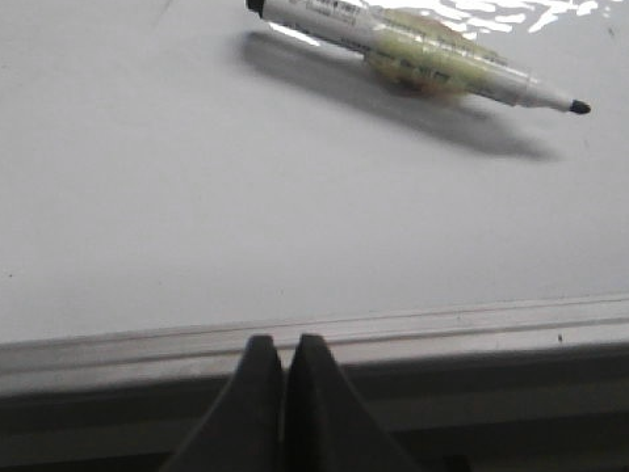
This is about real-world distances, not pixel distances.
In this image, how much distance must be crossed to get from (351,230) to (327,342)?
43mm

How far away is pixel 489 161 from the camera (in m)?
0.25

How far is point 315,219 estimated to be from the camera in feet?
0.80

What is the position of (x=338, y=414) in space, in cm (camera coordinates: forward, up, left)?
(8.7, -2.3, -0.3)

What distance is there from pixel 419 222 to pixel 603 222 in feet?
0.23

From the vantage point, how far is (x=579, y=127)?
0.847ft

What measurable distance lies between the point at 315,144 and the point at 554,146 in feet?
0.30

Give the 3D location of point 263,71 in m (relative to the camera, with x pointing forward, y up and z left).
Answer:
(0.252, 0.065, 0.020)

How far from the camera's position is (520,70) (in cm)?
23.5

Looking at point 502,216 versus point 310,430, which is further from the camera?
point 502,216

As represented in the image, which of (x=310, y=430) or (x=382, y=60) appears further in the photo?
(x=382, y=60)

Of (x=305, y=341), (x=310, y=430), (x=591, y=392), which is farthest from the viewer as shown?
(x=591, y=392)

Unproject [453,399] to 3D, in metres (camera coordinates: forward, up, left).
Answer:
(0.245, -0.060, -0.051)

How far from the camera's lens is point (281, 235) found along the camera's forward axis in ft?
0.79

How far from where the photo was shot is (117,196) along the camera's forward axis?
239 millimetres

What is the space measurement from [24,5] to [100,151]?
2.69 inches

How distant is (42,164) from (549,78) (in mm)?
200

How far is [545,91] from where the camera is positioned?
23.5 centimetres

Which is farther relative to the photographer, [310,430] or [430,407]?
[430,407]

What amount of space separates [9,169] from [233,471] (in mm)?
201

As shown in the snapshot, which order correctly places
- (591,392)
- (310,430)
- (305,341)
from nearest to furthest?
(310,430), (305,341), (591,392)

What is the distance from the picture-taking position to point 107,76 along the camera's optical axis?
9.70 inches

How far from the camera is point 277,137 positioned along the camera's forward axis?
0.25 meters
